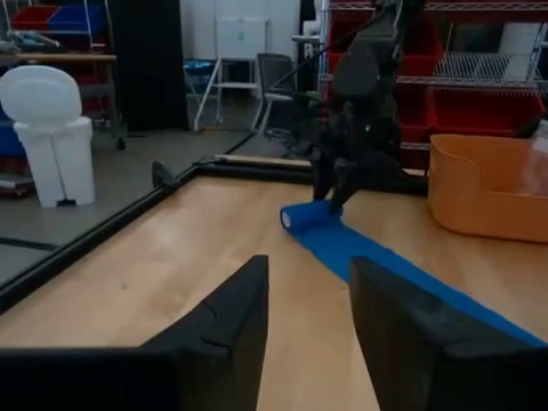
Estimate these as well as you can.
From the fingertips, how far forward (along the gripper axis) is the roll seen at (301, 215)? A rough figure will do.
42cm.
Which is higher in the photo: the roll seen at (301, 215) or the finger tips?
The roll seen at (301, 215).
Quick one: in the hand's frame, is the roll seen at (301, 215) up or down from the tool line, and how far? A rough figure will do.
Down 14cm.
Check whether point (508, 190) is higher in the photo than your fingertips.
Yes.
